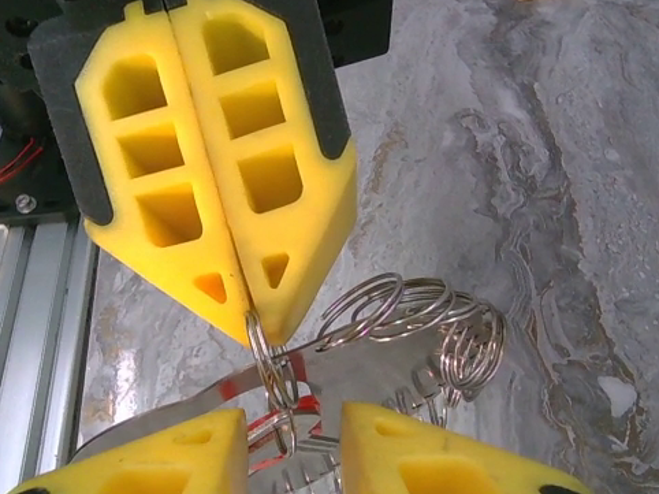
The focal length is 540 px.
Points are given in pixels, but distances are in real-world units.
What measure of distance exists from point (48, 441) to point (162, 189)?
9.91 inches

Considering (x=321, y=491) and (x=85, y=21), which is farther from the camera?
(x=321, y=491)

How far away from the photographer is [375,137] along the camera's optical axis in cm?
40.2

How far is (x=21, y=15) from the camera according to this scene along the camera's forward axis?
0.105 m

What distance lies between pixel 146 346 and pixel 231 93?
0.250m

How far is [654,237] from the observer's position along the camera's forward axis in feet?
1.168

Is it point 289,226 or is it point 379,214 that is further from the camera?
point 379,214

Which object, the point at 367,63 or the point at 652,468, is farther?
the point at 367,63

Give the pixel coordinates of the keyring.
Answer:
(410, 308)

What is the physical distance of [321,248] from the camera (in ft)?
0.319

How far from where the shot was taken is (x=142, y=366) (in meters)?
0.302

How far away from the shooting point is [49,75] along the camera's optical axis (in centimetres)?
9.1

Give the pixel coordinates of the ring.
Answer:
(271, 359)

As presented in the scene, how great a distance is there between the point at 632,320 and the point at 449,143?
0.167 metres

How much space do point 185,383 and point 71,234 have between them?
0.142 m

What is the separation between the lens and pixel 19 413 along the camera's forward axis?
0.287 m

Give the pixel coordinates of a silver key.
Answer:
(321, 372)

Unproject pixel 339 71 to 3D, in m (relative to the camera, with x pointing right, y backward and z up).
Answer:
(0.008, -0.445, 0.147)

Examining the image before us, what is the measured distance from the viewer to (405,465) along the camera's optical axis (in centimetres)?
7.3

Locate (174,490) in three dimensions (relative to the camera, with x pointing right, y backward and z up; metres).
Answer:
(-0.021, -0.071, -0.033)
